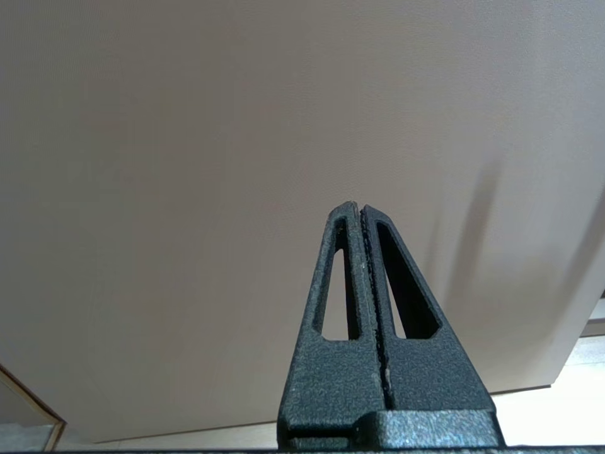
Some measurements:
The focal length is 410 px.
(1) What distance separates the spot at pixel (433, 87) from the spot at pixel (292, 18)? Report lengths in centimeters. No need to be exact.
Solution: 15 cm
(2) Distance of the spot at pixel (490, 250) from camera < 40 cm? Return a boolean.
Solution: False
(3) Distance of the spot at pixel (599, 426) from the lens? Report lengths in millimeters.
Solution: 704 mm
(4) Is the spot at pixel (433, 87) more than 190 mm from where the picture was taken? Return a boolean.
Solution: True
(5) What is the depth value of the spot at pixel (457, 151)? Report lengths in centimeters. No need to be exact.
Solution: 44 cm
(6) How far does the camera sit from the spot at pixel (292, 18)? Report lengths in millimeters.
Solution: 359 mm
